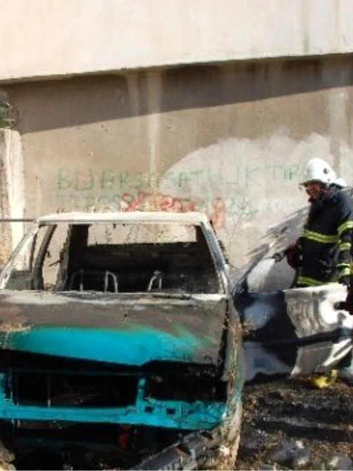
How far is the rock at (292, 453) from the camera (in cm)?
362.9
